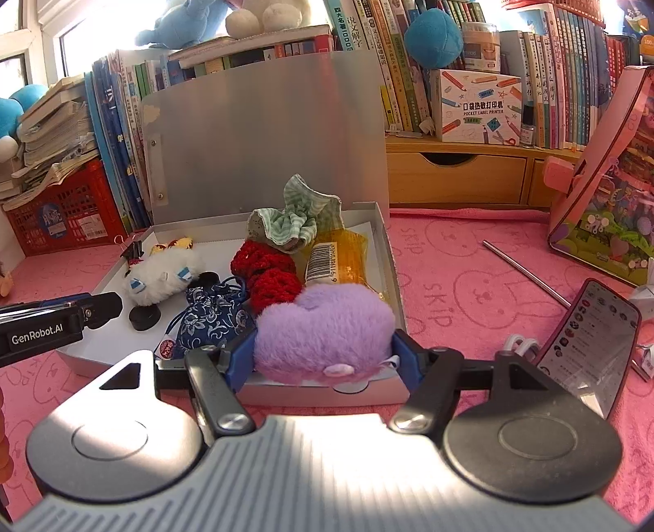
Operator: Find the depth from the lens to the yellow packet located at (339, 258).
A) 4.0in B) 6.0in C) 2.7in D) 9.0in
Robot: D
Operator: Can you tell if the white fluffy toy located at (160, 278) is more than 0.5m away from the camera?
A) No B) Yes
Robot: A
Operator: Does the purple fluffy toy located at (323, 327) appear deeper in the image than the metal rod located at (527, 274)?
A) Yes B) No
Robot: B
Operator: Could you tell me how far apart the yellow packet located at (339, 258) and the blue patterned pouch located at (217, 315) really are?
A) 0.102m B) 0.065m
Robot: A
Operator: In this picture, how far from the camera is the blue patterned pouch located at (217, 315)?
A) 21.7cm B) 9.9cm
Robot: A
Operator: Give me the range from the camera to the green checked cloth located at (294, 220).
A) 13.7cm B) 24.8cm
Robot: B
